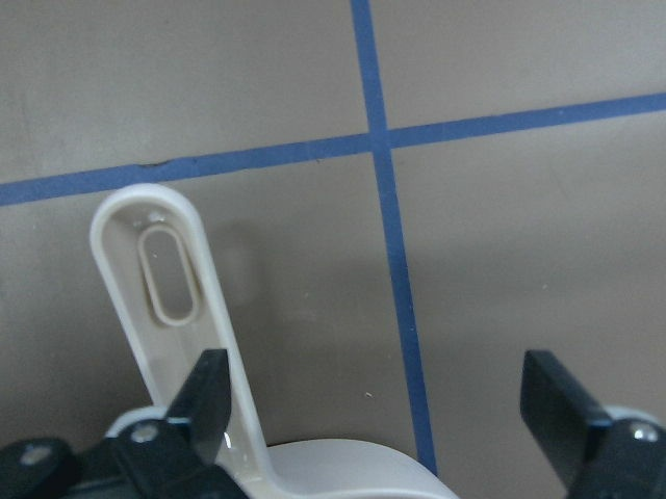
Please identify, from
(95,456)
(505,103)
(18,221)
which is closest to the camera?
(95,456)

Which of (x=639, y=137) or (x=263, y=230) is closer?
(x=263, y=230)

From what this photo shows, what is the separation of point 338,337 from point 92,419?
12.7cm

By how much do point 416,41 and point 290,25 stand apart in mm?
64

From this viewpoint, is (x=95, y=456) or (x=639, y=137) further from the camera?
(x=639, y=137)

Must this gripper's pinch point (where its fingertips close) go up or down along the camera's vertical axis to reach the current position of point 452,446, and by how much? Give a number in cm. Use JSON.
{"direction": "down", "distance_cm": 7.1}

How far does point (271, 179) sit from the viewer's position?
241 millimetres

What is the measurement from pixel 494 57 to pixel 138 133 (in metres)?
0.183

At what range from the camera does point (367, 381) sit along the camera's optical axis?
0.258m

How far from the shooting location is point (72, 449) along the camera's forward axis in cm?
9.5

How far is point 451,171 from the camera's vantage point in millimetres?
255

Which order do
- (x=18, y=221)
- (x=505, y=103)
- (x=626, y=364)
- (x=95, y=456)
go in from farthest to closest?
(x=626, y=364)
(x=505, y=103)
(x=18, y=221)
(x=95, y=456)

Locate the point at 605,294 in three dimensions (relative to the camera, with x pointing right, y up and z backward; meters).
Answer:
(0.150, -0.027, -0.276)

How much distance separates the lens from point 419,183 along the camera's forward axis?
0.831ft

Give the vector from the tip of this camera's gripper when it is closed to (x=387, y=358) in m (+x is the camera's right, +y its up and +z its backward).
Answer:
(0.013, -0.020, -0.099)

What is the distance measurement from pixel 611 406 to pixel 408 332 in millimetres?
132

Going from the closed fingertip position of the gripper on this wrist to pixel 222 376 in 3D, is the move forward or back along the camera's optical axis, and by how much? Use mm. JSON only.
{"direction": "back", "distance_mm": 27}

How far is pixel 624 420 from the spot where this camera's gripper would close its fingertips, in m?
0.075

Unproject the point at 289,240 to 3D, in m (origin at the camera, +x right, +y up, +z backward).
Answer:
(-0.026, 0.004, -0.245)

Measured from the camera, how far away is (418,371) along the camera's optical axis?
0.262 meters

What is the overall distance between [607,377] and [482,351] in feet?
0.261

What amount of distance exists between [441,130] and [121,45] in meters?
0.160

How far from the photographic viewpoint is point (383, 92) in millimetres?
246

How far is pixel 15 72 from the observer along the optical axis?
0.716ft

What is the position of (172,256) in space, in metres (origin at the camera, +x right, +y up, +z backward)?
(-0.082, -0.004, -0.236)

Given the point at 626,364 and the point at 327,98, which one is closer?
the point at 327,98

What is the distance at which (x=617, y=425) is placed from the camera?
99mm
